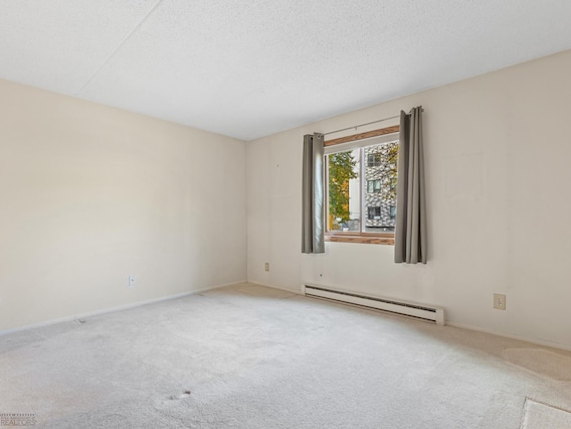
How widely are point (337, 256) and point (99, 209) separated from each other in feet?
9.39

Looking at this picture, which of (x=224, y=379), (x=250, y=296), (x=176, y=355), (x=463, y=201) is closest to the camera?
(x=224, y=379)

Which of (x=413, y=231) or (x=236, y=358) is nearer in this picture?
(x=236, y=358)

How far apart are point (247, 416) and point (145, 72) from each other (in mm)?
2818

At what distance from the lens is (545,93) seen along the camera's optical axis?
242 centimetres

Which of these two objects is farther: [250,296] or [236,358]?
[250,296]

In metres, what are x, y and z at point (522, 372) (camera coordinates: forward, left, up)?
(1.99, -1.60, -1.06)

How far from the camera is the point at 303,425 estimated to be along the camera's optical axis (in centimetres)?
154

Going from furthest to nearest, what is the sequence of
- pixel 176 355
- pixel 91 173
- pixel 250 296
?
pixel 250 296, pixel 91 173, pixel 176 355

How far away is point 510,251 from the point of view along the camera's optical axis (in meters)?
2.58

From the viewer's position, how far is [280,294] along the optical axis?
13.9ft

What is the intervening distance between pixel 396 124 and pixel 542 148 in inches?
52.9

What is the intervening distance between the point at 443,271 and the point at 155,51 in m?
3.23

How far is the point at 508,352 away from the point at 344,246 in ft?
6.45

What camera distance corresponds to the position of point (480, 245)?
2.75 meters

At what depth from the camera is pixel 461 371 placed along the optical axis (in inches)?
79.8

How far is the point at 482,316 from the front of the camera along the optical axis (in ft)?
8.95

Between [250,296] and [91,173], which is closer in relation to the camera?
[91,173]

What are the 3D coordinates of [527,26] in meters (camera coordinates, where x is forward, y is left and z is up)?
(2.05, -1.68, 1.30)

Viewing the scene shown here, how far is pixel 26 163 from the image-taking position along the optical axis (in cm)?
309

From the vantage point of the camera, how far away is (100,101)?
3.50 meters

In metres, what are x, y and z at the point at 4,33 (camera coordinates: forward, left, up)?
(2.26, 1.99, 1.28)

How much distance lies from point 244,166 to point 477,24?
12.2 ft
